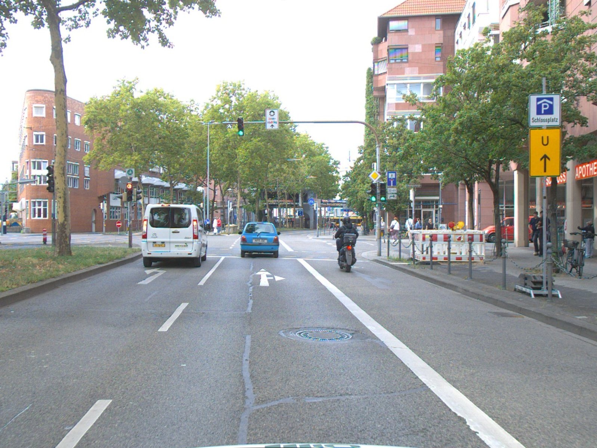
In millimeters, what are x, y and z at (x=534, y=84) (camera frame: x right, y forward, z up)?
(5771, 14884, 3248)

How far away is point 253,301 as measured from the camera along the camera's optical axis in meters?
11.4

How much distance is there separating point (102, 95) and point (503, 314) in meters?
65.8

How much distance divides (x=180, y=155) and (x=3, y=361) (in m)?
65.3

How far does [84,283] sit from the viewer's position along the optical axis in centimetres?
1402

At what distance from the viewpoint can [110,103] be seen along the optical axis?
224ft

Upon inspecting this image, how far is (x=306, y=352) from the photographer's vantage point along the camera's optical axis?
7111 millimetres

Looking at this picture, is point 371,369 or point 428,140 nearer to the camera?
point 371,369

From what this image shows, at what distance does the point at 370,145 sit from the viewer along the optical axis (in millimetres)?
58133

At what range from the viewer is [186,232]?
18.6 meters

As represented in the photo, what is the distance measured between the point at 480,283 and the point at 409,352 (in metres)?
7.57

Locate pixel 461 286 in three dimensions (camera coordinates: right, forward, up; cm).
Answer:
(376, 1399, -138)

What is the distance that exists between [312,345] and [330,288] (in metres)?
6.40

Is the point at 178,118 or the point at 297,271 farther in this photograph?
the point at 178,118

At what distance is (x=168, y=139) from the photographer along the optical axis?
69.2m

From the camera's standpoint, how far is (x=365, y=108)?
7211cm

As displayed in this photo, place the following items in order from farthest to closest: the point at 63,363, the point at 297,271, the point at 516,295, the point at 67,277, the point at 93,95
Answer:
the point at 93,95
the point at 297,271
the point at 67,277
the point at 516,295
the point at 63,363

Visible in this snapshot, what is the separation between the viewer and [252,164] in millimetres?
64503

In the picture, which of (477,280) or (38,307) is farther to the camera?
(477,280)

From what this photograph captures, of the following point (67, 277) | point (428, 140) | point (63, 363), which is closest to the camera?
point (63, 363)

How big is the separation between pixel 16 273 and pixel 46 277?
116 cm

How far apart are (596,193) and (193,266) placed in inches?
828

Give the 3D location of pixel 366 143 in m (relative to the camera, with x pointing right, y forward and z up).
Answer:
(6.51, 58.13, 7.41)
